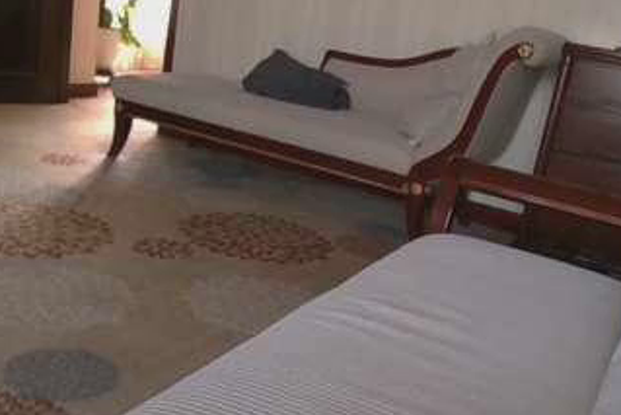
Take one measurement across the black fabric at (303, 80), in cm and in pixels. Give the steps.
Real span ≈ 44.1 cm
Opposite edges: (254, 69), (347, 90)
Span in pixels = √((347 − 254)² + (90 − 69)²) = 95 px
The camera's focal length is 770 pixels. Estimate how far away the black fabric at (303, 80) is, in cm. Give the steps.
Distance = focal length × real span / span in pixels = 770 × 44.1 / 95 = 357.4 cm
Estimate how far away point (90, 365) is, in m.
1.720
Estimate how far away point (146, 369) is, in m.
1.749
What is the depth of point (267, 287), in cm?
235.7
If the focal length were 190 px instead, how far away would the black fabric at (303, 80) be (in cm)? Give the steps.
Distance = focal length × real span / span in pixels = 190 × 44.1 / 95 = 88.2 cm
